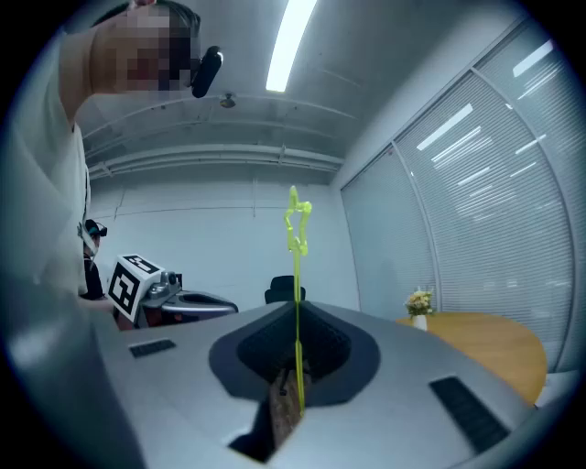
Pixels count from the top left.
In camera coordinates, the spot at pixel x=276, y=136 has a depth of 2278 millimeters.
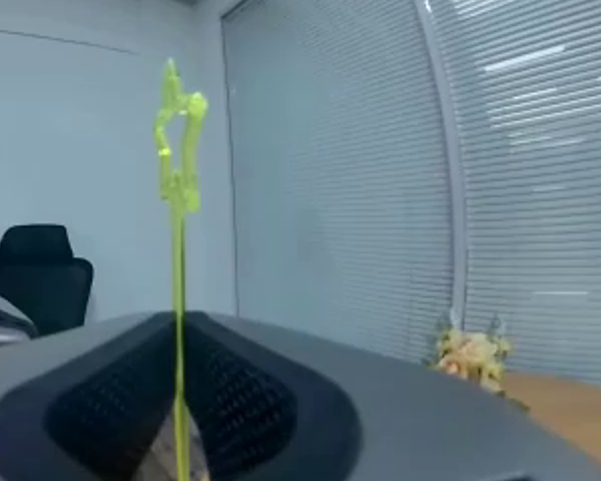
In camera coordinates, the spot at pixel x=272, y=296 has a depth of 1571 millimeters.
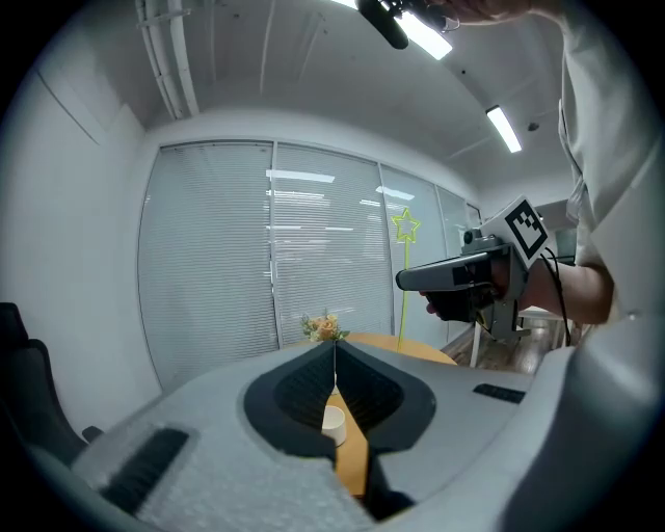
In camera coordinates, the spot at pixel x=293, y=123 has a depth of 1203 millimeters.
